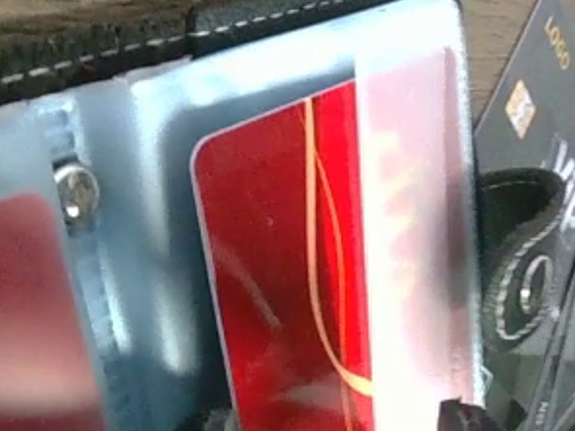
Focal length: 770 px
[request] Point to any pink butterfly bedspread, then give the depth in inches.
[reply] Not visible.
[request] Give the depth of the spot at pixel <494, 43> relative to the camera. Report lengths in inches. No need to be exact. Number only.
[reply] 6
[request] Please report the distance between the lens and the spot at pixel <542, 311>. Report lengths in inches. No need to be exact. Number only.
[reply] 5
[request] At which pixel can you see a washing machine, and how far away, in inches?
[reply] Not found.
[request] which of the spot at pixel <474, 338> and the red card at <306, 268> does the camera see from farther away
[reply] spot at pixel <474, 338>
